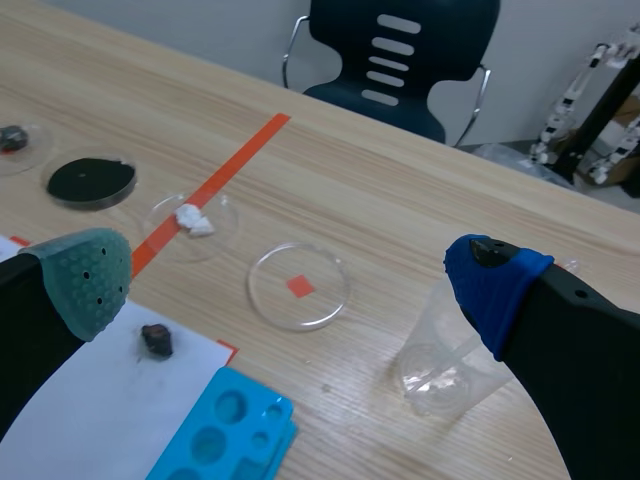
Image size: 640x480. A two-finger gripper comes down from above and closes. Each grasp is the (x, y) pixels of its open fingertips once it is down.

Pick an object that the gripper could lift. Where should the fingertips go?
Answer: [[174, 236], [209, 213]]

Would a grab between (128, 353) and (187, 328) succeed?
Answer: Yes

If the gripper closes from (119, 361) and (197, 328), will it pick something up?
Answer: Yes

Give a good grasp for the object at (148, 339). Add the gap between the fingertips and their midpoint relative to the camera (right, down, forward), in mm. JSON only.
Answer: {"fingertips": [[132, 354], [185, 333]], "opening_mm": 41, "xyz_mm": [-129, 82, 302]}

